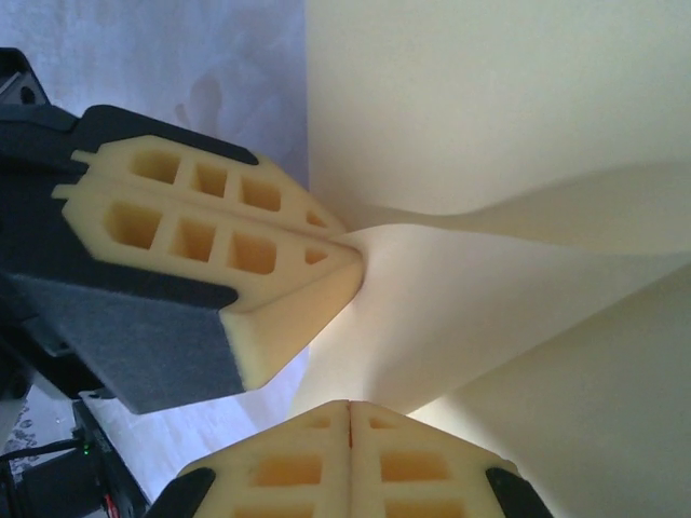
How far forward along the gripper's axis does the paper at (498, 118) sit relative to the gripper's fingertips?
1.4 centimeters

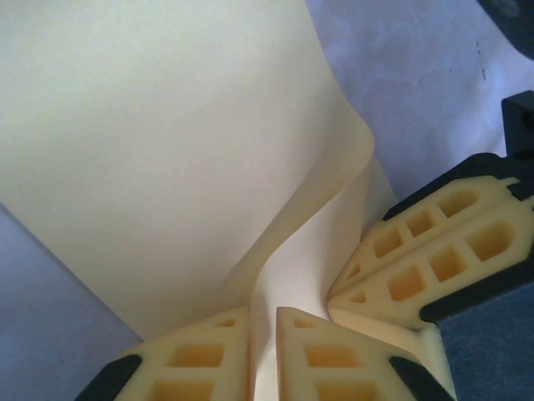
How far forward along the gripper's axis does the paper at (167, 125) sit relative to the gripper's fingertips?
1.5 centimeters

